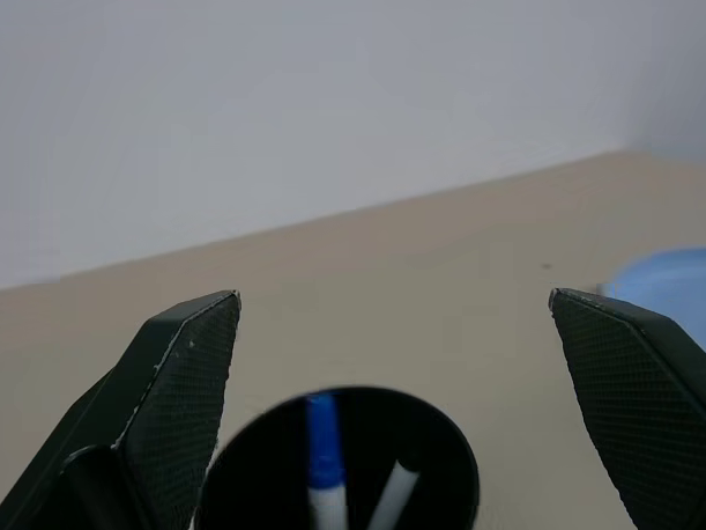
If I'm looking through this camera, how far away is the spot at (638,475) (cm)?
7.1 cm.
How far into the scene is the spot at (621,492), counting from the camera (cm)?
7.6 cm.
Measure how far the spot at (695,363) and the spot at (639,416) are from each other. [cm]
1.2 cm.
